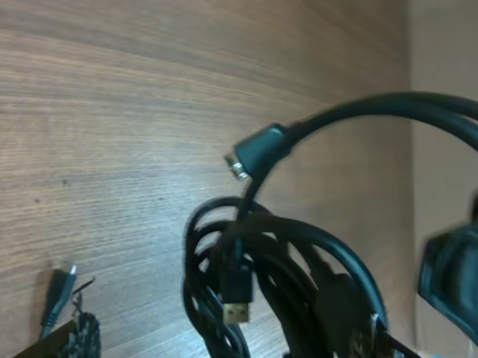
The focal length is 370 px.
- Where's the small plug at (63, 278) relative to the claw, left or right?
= left
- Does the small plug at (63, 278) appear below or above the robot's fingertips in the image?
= above
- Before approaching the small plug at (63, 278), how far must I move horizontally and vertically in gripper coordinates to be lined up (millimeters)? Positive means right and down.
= [-118, 89]
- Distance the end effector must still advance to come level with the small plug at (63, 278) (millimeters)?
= 140
